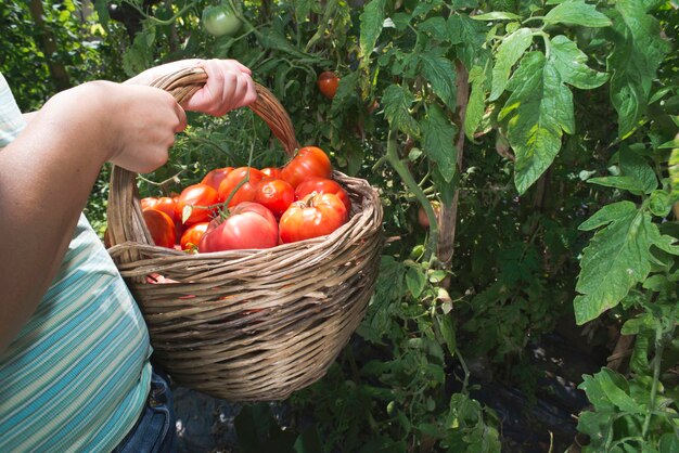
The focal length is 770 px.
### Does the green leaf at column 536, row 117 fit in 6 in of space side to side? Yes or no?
Yes.

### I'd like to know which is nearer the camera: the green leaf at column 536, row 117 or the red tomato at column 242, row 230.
green leaf

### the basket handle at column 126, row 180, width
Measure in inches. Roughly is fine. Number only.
9

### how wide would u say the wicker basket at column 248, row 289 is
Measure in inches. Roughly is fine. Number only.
12

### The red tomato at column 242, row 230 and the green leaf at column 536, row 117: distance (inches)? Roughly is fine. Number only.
14

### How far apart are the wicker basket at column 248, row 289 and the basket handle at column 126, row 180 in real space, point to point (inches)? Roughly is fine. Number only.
7

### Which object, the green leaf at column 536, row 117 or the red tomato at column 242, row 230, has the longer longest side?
green leaf

